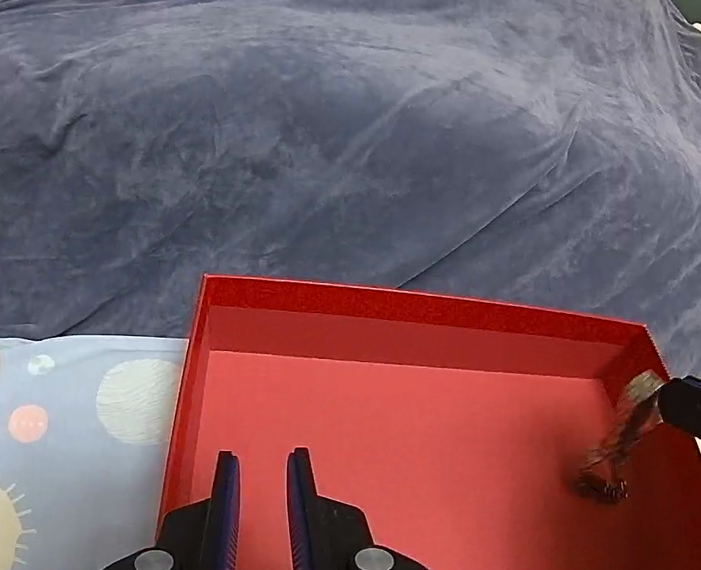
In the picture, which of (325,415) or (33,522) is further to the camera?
(325,415)

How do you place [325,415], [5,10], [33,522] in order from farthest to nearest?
[5,10] > [325,415] > [33,522]

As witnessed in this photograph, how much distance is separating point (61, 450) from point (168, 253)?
1.566 ft

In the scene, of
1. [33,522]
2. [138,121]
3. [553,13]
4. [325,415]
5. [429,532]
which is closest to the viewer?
[33,522]

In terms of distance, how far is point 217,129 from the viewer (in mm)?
558

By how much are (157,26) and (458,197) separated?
0.48m

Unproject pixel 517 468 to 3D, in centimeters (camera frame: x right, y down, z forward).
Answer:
(8.4, 8.6, 21.8)

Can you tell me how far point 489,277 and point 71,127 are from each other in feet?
1.99

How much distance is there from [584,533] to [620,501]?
0.112 ft

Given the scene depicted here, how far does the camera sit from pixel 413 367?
24.8 centimetres

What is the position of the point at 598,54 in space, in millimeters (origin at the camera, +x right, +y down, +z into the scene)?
(562, -514, 899)

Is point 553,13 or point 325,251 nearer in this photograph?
point 325,251

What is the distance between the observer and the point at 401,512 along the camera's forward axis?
191 mm

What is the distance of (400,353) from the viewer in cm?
24.1

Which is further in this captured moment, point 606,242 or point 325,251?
point 606,242

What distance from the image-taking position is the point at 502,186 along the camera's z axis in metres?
0.65

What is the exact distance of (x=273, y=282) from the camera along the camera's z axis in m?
0.21

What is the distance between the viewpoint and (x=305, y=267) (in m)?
0.66

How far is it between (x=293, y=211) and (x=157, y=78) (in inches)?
9.47

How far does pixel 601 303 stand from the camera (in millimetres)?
758

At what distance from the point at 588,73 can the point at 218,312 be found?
0.95 metres

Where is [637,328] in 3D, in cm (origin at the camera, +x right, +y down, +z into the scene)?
(16.4, 1.9, 24.4)

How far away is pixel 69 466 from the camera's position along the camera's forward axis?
0.555 feet
